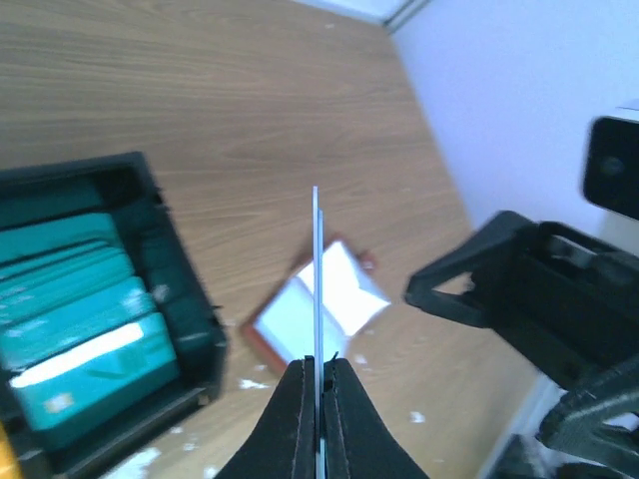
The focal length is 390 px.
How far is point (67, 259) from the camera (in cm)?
26.7
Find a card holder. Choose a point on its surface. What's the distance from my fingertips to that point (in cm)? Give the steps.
Where the fingertips would meet: pixel (321, 384), depth ≈ 9.5 cm
Card holder: pixel (38, 338), depth ≈ 23.8 cm
Forward = object depth - fingertip depth = 23.8 - 9.5 = 14.3 cm
Right of the fingertips ≈ -17.3 cm
Down from the fingertips ≈ 2.4 cm
Straight-line distance = sqrt(forward^2 + right^2 + down^2) = sqrt(14.3^2 + (-17.3)^2 + 2.4^2) = 22.6 cm
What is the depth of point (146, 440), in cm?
24.6
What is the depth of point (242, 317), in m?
0.36
